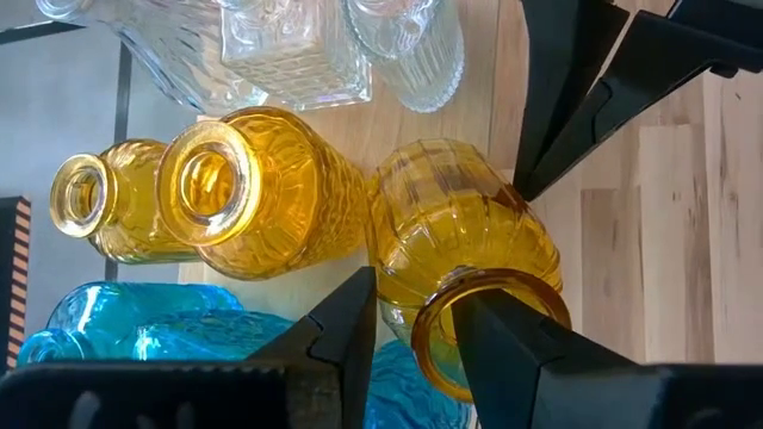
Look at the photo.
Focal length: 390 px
Query: If the wrist rolled 180 degrees so the camera is upside down, would the yellow vase at pixel 260,197 show up to the right or left of the amber vase at pixel 459,240?
1: left 2: right
Result: 2: right
Query: Taking horizontal pixel position as a number rising toward the right, does the yellow vase at pixel 260,197 score higher than the amber vase at pixel 459,240?
1: no 2: yes
Result: 1: no
